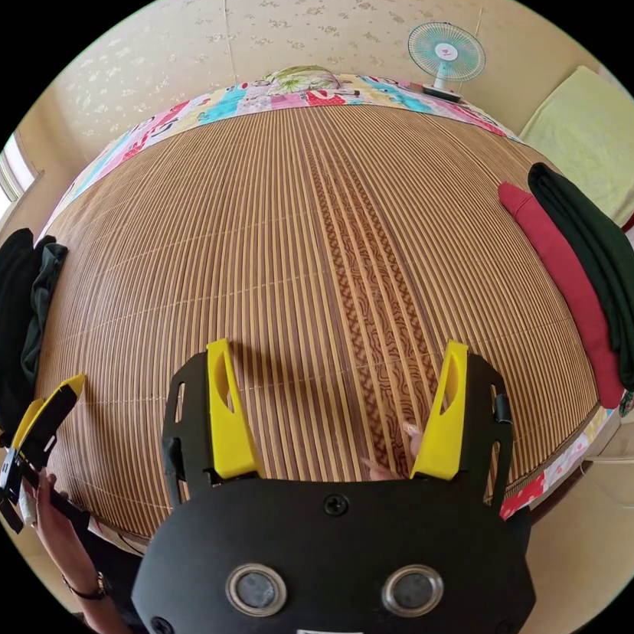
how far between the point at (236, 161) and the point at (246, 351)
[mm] 339 mm
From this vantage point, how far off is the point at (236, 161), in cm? 31 cm
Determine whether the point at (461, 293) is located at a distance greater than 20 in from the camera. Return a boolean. false
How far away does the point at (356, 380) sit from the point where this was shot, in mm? 160 mm
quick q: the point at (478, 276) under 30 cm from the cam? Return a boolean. true
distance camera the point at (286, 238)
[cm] 22 cm
